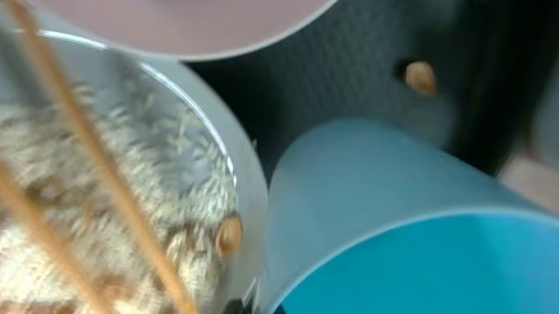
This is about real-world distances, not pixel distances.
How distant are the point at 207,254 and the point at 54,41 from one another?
0.111 meters

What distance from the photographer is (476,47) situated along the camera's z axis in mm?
184

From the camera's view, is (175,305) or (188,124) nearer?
(188,124)

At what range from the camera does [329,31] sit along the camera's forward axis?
168mm

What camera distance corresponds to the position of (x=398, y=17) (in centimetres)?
17.1

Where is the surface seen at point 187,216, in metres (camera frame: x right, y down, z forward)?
(-0.041, 0.027, 0.184)

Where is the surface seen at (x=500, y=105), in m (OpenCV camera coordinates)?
(0.101, -0.024, 0.196)

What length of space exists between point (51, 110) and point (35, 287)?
79mm

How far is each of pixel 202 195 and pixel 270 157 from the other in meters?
0.035

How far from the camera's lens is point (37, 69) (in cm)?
14.4

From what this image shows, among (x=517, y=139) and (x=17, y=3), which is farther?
(x=517, y=139)

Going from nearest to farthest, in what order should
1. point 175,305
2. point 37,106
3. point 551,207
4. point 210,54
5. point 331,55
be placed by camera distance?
point 210,54 → point 37,106 → point 331,55 → point 175,305 → point 551,207

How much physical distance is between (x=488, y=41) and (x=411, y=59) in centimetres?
3.5

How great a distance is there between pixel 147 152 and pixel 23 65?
5.4cm

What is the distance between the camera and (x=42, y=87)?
0.147 metres

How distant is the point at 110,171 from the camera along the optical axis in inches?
6.46

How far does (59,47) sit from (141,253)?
91 mm

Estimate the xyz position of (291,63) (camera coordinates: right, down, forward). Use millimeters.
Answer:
(4, -38, 170)

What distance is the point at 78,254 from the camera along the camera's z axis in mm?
168

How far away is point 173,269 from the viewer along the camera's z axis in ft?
0.617

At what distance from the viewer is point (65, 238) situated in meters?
0.163

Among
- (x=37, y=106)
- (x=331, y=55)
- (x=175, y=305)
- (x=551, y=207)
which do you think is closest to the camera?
(x=37, y=106)
